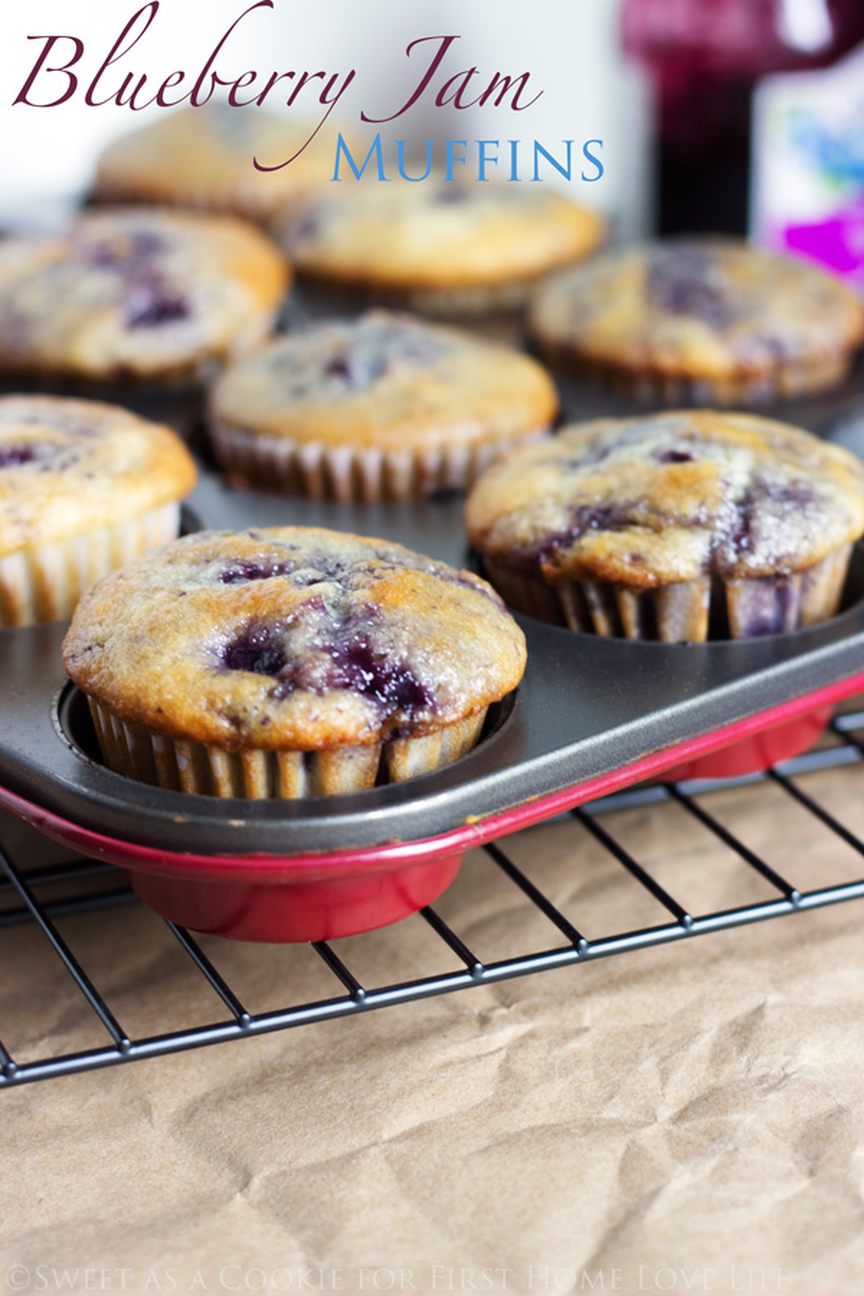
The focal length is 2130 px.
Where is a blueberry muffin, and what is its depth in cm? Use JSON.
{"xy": [288, 661], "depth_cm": 34.6}
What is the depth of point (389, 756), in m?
0.347
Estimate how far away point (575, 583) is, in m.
0.394
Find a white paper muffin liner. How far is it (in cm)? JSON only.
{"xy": [275, 766], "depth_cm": 34.3}
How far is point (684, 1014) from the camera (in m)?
0.379
